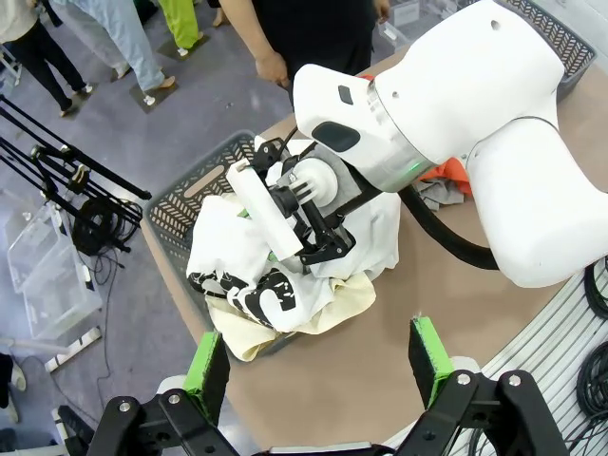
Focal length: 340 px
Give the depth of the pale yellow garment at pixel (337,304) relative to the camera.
405 mm from the camera.

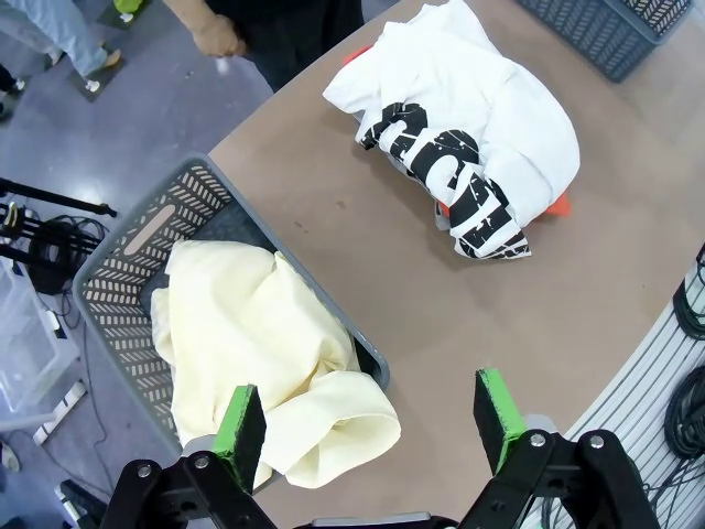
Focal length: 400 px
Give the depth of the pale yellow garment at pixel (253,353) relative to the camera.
365 mm from the camera.

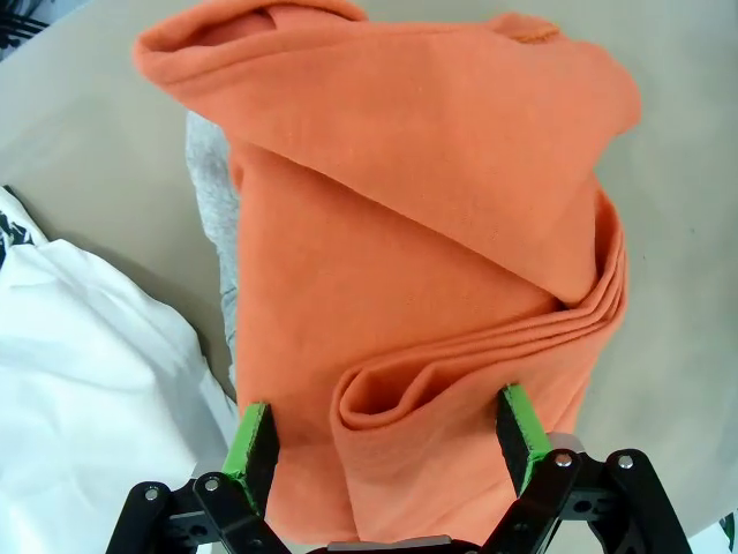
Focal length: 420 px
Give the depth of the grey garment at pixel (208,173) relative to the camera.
147 mm from the camera.

